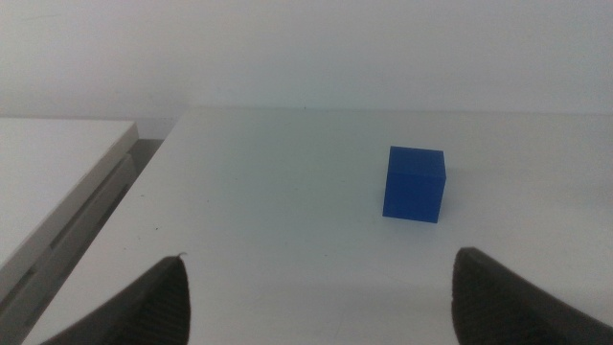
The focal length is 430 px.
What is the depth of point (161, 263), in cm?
11.2
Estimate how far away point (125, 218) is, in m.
0.41
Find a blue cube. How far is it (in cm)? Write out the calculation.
Position in the image: (416, 168)
Opposite edges: (411, 219), (419, 148)
Size in pixels = √((419 - 411)² + (219 - 148)²) = 71 px
True size ≈ 6.7 cm
Distance = focal length · true size / size in pixels = 430 · 6.7 / 71 = 40.6 cm
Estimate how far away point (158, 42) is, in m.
0.59
